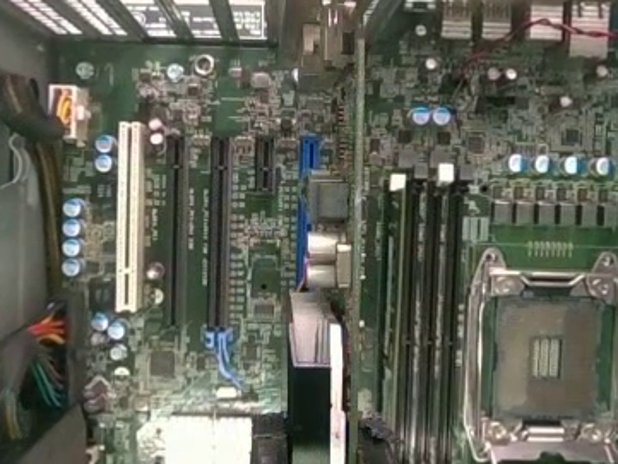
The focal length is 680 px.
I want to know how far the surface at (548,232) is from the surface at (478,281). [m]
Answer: roughly 0.041 metres
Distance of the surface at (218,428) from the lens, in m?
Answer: That's 0.318 metres.
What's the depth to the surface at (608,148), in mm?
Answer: Looks like 322 millimetres.
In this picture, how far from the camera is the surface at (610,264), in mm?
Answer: The surface at (610,264) sits about 325 millimetres away.
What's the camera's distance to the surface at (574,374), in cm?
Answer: 32.5 centimetres from the camera.
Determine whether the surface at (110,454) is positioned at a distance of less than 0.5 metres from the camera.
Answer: Yes.
